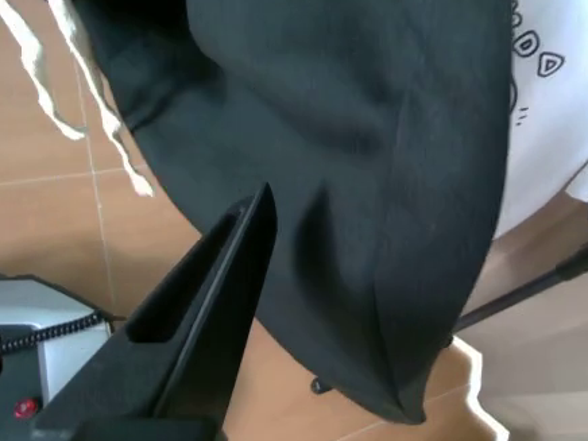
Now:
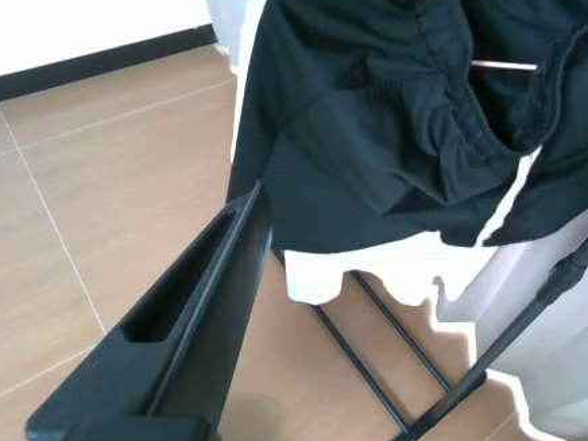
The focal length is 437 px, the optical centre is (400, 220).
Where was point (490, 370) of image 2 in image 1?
[457, 337]
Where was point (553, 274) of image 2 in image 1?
[583, 250]
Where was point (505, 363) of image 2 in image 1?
[475, 336]
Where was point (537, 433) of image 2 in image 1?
[480, 411]
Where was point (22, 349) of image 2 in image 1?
[3, 154]
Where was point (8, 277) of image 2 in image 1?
[10, 77]
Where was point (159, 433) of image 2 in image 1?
on the gripper
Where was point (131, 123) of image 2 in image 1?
out of view
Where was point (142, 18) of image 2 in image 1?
out of view
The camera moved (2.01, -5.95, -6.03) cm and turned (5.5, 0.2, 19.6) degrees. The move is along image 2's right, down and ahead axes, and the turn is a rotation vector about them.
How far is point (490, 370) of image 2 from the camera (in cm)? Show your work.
Same point in image 1: (457, 337)
Lens distortion: small
With the camera's turn undone = (457, 337) rotated by (-5.5, -0.2, -19.6) degrees = (501, 356)
Disparity in y = 356 - 370 = -14 px
Pixels from centre = 356 - 220 = 136 px
Depth = (focal length * move down - pixels from centre * move ahead) / disparity = (437 * (-5.95) - 136 * (-6.03)) / (-14) = (-2600.15 - (-820.08)) / (-14) = -1780.07 / (-14) = 127.1 cm
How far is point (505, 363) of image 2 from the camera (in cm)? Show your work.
Same point in image 1: (475, 336)
Lens distortion: small
With the camera's turn undone = (475, 336) rotated by (-5.5, -0.2, -19.6) degrees = (518, 348)
Disparity in y = 348 - 363 = -15 px
Pixels from centre = 348 - 220 = 128 px
Depth = (focal length * move down - pixels from centre * move ahead) / disparity = (437 * (-5.95) - 128 * (-6.03)) / (-15) = (-2600.15 - (-771.84)) / (-15) = -1828.31 / (-15) = 121.9 cm
